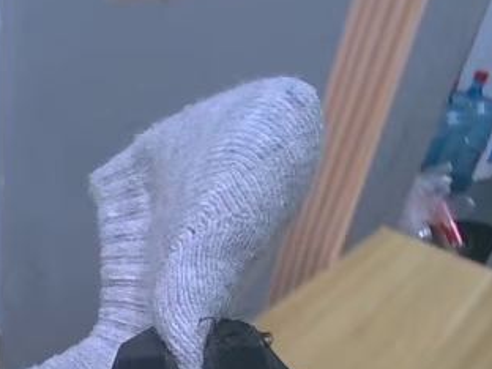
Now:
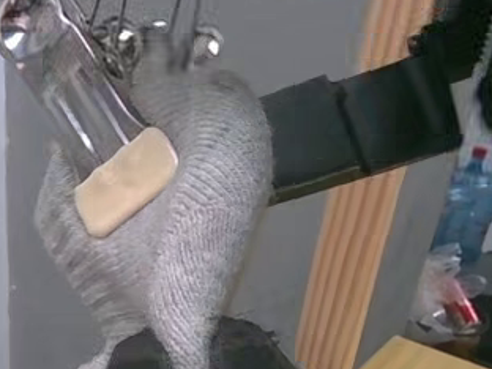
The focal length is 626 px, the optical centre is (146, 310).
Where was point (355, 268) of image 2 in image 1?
[350, 147]
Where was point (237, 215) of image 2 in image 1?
moved
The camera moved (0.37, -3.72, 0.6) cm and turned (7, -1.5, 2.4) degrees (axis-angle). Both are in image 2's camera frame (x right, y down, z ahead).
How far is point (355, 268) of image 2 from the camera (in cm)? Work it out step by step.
Same point in image 1: (350, 147)
Lens distortion: small
Corrected for the turn = (350, 147) rotated by (-7, 1.5, -2.4) degrees = (358, 217)
Disparity in y = 217 - 268 = -51 px
Pixels from centre = 217 - 310 = -93 px
Depth = (focal length · move down - pixels from centre · move ahead) / disparity = (626 · (-3.72) - (-93) · 0.6) / (-51) = (-2328.72 - (-55.8)) / (-51) = -2272.92 / (-51) = 44.6 cm
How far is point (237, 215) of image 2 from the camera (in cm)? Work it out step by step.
Same point in image 1: it moved, so can't triangulate
Depth by eye ≈ 9.9 cm
